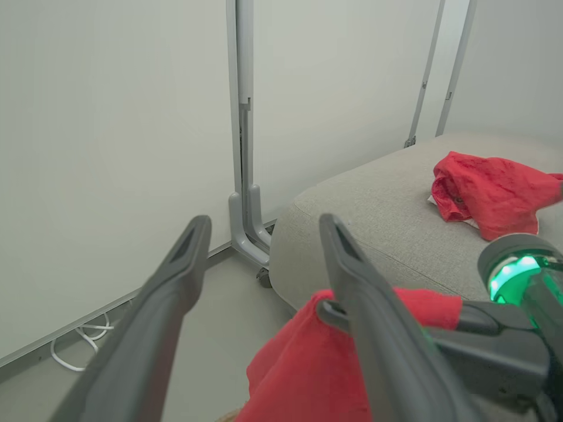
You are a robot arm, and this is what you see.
Prompt: Please report the distance between the lens and the spot at pixel column 366, row 53.
A) 40 inches
B) 22 inches
C) 72 inches
D) 130 inches
Response: A

Prompt: Between the spot at pixel column 101, row 334 and the spot at pixel column 377, row 45, how far is it?
A) 75 inches
B) 50 inches
Response: B

Prompt: How far off is the spot at pixel column 173, row 91 from whoever took this picture?
A) 46 inches
B) 24 inches
Response: B

Prompt: Quick check: how far is the spot at pixel column 173, row 91 from the spot at pixel column 287, row 278?
A) 27 inches
B) 19 inches
Response: B

Prompt: What's the distance to the spot at pixel column 504, row 81 from the camera position?
A) 45 inches
B) 83 inches
C) 25 inches
D) 153 inches
Response: A

Prompt: What's the z-distance of the spot at pixel column 101, row 334 from the camera?
A) 122 inches
B) 45 inches
C) 74 inches
D) 27 inches
Response: D

Prompt: Checking: how far is the spot at pixel column 287, row 278 from my camera right now?
A) 16 inches
B) 24 inches
C) 38 inches
Response: B

Prompt: What's the camera depth reading for the spot at pixel column 377, row 45?
A) 79 inches
B) 153 inches
C) 41 inches
Response: C

